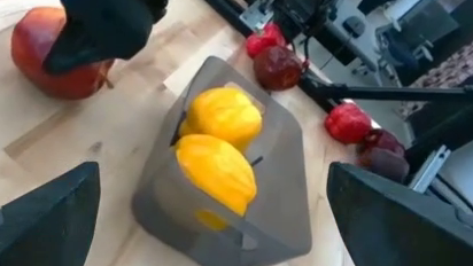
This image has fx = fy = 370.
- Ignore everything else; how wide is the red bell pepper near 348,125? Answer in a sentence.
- The estimated width of the red bell pepper near 348,125 is 7.4 cm.
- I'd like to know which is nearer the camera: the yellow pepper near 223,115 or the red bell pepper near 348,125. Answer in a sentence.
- Comparing how far the yellow pepper near 223,115 and the red bell pepper near 348,125 are from the camera, the nearer is the yellow pepper.
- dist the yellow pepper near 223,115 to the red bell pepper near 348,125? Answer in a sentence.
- As the crow flies, the yellow pepper near 223,115 to the red bell pepper near 348,125 is 39.7 cm.
